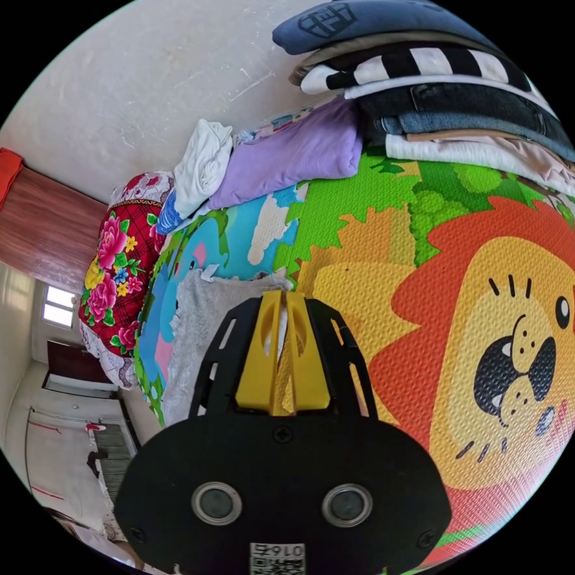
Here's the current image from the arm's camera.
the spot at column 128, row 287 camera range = 759mm
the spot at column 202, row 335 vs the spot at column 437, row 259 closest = The spot at column 437, row 259
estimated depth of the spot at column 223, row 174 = 531mm
